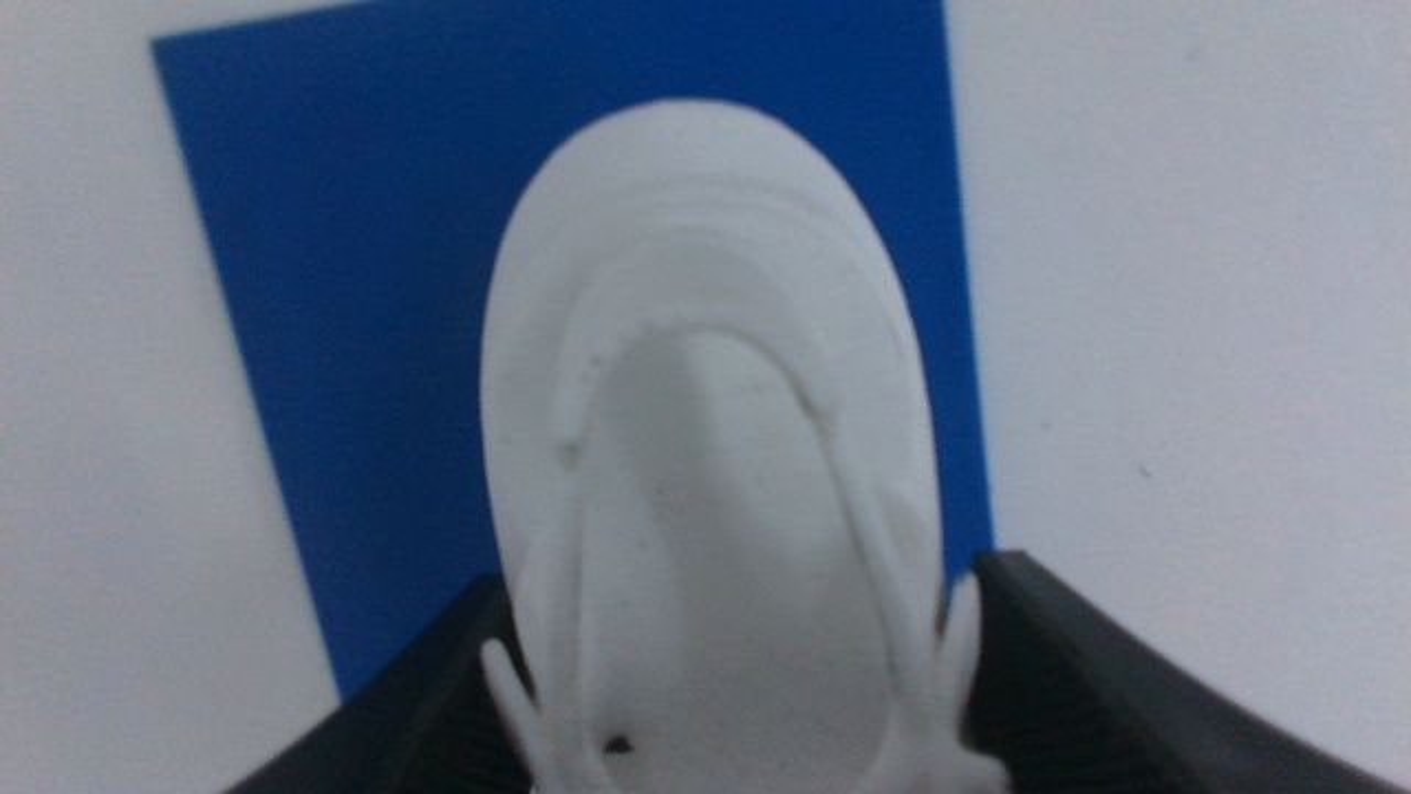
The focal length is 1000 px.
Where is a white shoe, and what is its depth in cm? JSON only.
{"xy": [708, 411], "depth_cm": 12.3}
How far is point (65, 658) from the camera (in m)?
0.18
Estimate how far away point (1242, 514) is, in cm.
17.2
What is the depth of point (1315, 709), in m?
0.18
